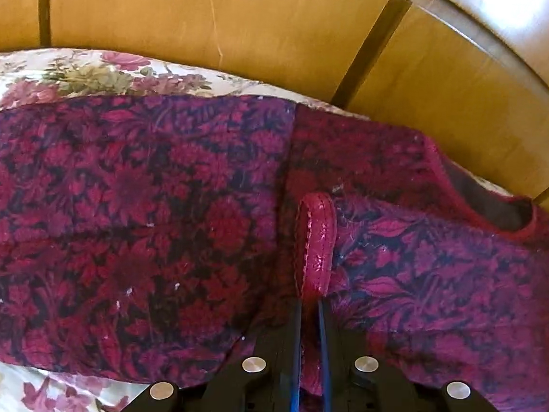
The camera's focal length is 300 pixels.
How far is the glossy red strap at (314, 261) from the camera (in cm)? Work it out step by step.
Real span ≈ 3.9 cm
Edges: (312, 299), (319, 193)
Span in the image = √((319 - 312)² + (299 - 193)²) = 106 px
Distance from the camera = focal length × real span / span in the image = 300 × 3.9 / 106 = 11.0 cm
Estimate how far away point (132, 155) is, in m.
0.12
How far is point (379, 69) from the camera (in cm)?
26.3
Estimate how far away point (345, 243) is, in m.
0.11
